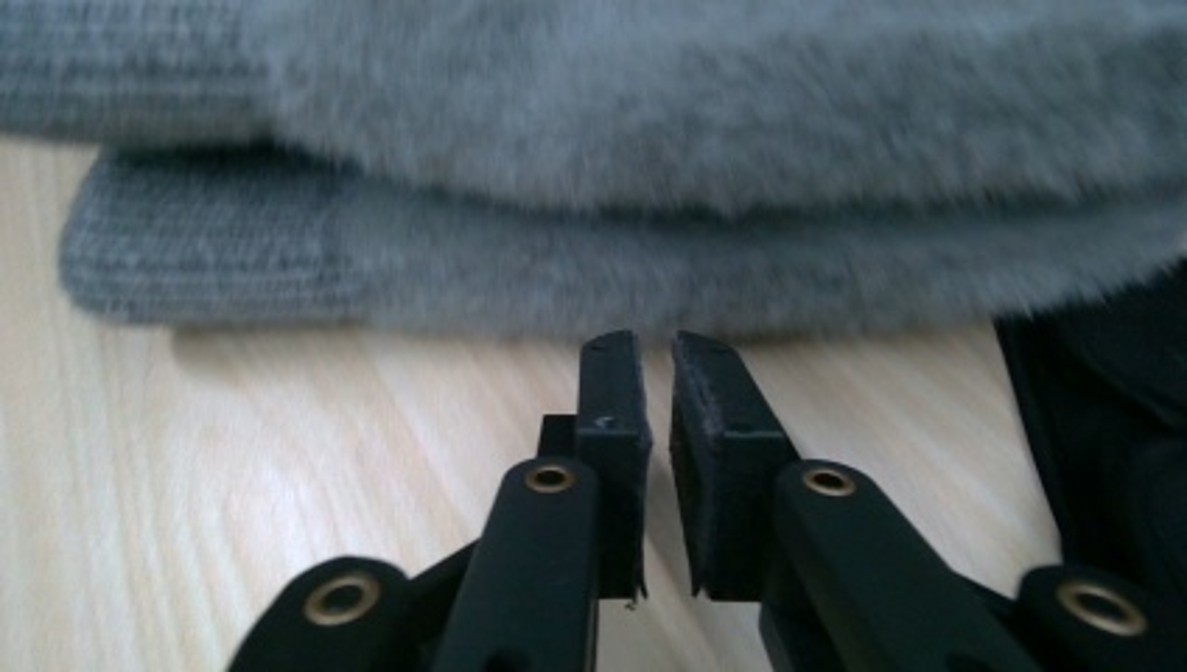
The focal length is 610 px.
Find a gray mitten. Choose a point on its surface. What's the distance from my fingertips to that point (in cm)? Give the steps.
Where the fingertips would meet: at (640, 371), depth ≈ 11.2 cm
Gray mitten: at (219, 236), depth ≈ 11.7 cm
Forward = object depth - fingertip depth = 11.7 - 11.2 = 0.5 cm
Right of the fingertips ≈ -8.1 cm
Down from the fingertips ≈ -2.6 cm
Straight-line distance = √(forward² + right² + down²) = √(0.5² + (-8.1)² + (-2.6)²) = 8.5 cm
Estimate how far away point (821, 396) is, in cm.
12.6
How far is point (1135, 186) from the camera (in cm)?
9.7
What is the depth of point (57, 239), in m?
0.157
